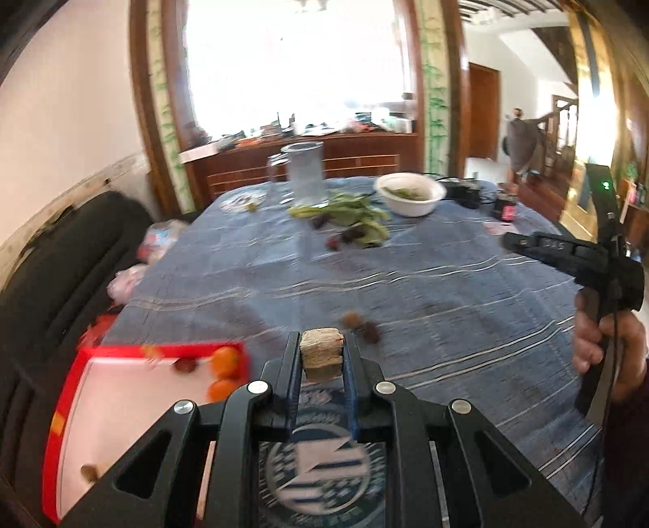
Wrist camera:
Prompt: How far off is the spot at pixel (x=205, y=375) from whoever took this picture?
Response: 0.236 m

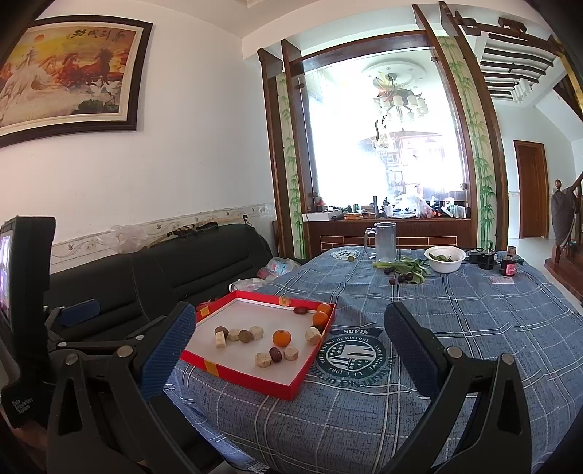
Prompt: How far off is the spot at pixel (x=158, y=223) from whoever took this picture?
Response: 1.211 m

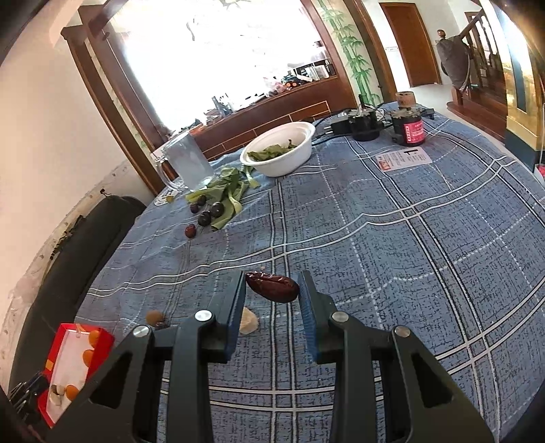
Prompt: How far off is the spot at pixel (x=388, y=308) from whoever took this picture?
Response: 0.133 m

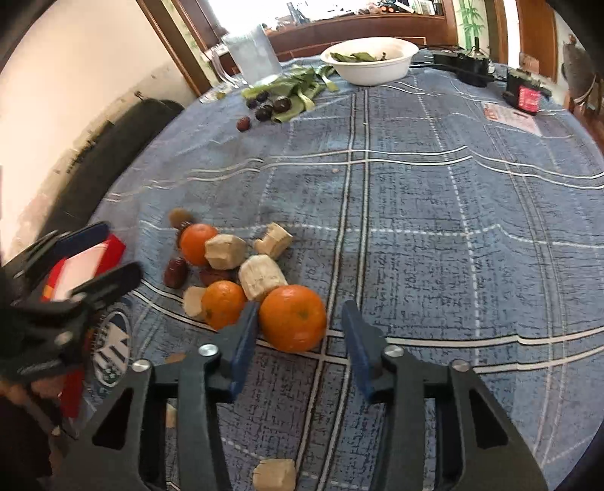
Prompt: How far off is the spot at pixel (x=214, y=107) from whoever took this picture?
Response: 0.421 m

